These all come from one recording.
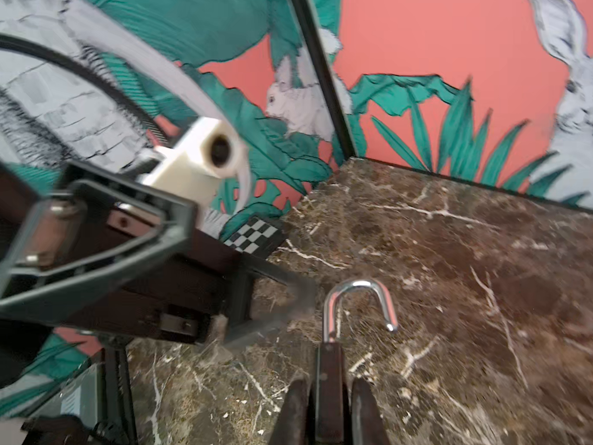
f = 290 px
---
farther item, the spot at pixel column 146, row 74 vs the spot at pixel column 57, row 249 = The spot at pixel column 146, row 74
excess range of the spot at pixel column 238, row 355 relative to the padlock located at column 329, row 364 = 16.3 in
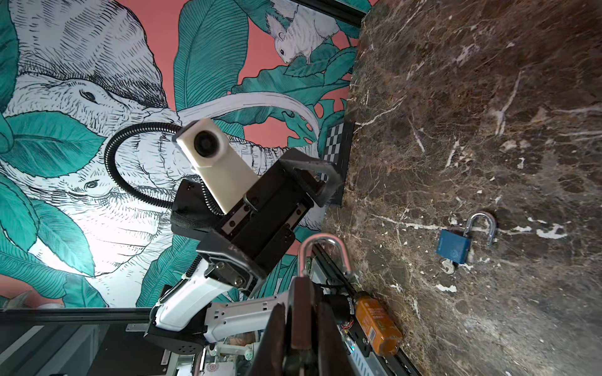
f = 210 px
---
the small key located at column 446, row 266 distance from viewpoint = 11.8 in
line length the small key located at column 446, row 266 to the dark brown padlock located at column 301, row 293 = 12.0 in
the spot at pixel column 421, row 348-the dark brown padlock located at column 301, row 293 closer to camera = The dark brown padlock located at column 301, row 293
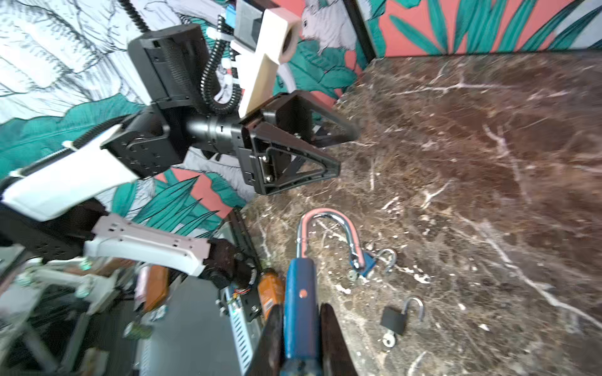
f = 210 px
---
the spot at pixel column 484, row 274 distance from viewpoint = 11.6 in
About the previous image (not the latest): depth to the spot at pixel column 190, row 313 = 14.7 in
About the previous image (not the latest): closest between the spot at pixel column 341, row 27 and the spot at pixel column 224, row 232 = The spot at pixel column 224, row 232
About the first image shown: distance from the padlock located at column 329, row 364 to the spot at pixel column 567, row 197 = 22.8 in
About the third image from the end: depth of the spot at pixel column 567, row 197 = 17.5 in
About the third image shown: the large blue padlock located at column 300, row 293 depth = 3.1 in
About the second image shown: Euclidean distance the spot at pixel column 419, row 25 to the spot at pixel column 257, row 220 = 19.3 in
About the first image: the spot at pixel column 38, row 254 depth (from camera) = 5.0 in
